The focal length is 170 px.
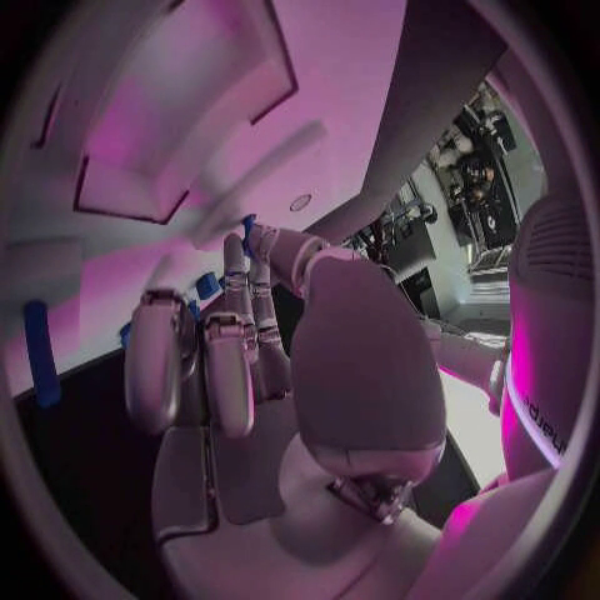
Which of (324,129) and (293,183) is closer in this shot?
(324,129)

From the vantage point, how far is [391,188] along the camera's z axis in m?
0.287

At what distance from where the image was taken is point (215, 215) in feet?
0.325

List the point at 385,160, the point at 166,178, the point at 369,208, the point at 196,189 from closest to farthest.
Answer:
the point at 166,178 < the point at 196,189 < the point at 385,160 < the point at 369,208

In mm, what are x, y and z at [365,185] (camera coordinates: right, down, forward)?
(102, -133, 211)

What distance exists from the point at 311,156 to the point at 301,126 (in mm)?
29

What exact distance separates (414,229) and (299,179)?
163.5cm

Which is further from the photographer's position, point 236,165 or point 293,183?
point 293,183

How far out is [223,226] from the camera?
0.373 ft

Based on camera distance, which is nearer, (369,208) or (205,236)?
(205,236)

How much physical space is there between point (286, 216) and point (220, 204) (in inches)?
3.20

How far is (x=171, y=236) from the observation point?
0.090 m

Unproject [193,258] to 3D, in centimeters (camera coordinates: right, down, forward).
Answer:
(-8.7, -2.8, 12.6)

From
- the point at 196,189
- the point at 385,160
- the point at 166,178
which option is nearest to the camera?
the point at 166,178

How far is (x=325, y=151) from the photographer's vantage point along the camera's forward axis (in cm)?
10.3

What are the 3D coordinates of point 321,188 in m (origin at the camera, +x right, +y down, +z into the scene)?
(0.026, -0.088, 0.151)

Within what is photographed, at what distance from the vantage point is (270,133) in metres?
0.066

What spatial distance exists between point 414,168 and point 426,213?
143.6 cm

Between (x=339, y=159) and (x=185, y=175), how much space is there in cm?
11.9

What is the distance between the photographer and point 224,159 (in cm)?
6.5

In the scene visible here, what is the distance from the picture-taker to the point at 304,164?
0.339ft

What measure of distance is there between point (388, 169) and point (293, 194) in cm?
16.6

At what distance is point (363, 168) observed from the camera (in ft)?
0.504
